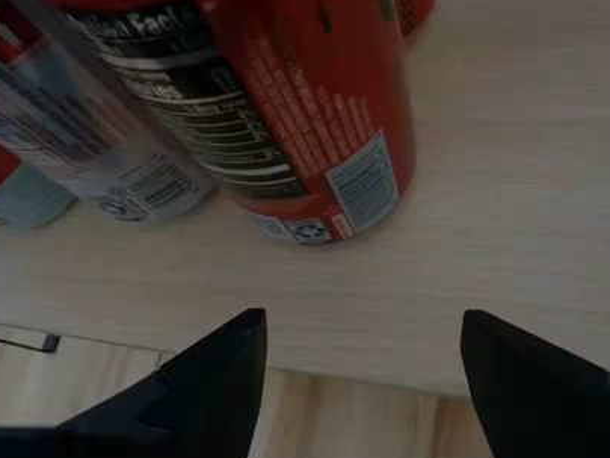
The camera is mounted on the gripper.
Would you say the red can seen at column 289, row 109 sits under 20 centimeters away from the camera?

yes

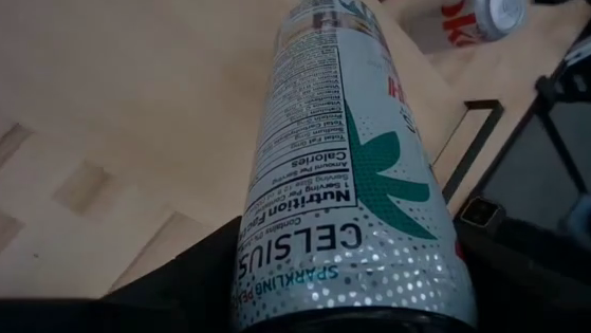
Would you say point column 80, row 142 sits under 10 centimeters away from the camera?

no

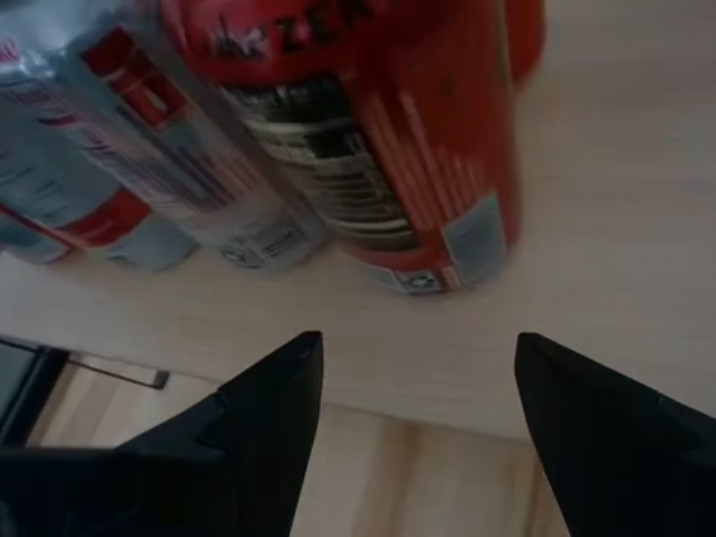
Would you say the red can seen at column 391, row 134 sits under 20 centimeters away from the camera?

yes

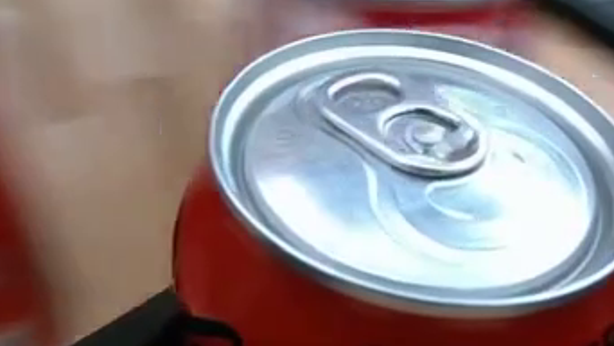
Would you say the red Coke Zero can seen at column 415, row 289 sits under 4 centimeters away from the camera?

no

